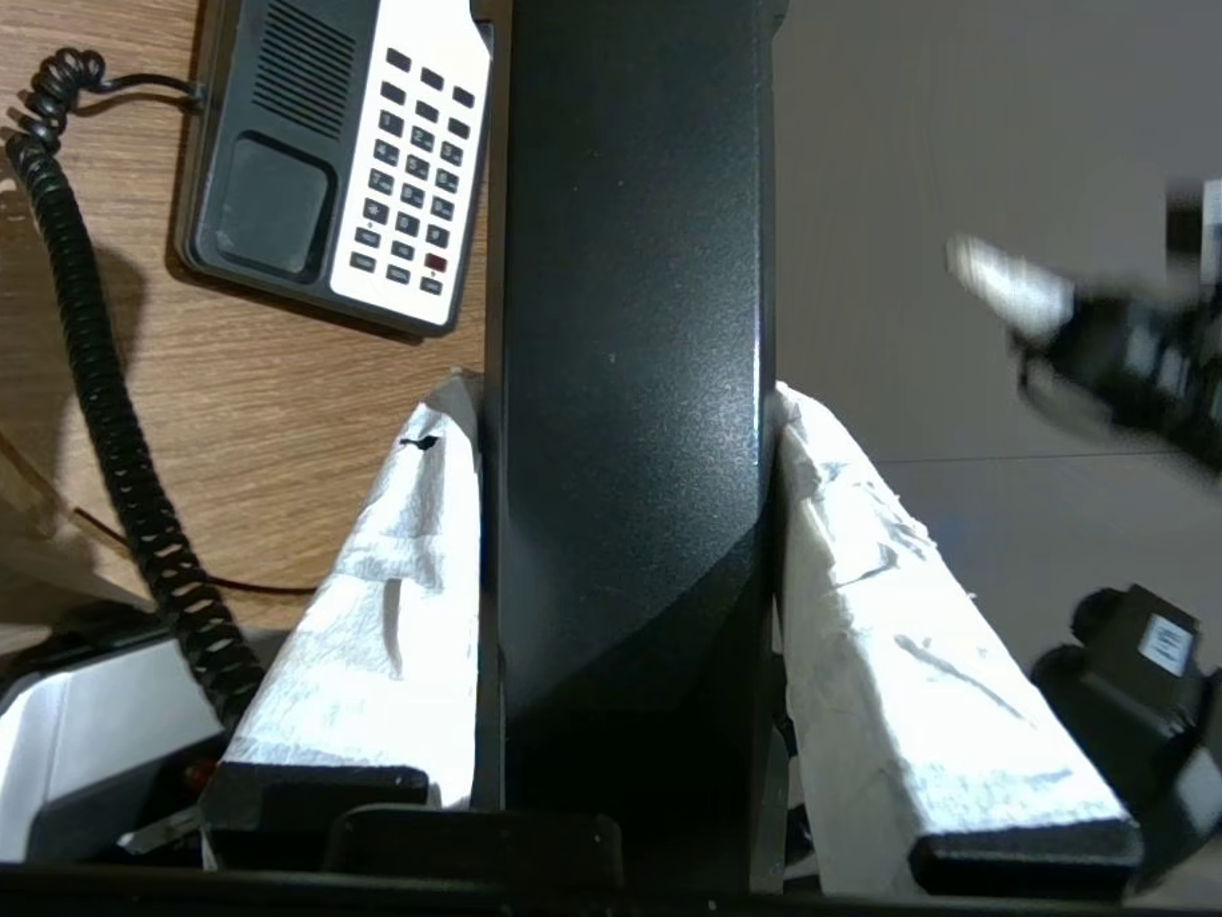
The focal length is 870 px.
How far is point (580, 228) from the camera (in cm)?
9.5
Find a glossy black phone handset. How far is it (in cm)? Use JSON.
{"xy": [633, 358], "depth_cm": 9.4}
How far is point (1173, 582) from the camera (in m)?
0.713
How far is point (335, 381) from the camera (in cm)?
48.3
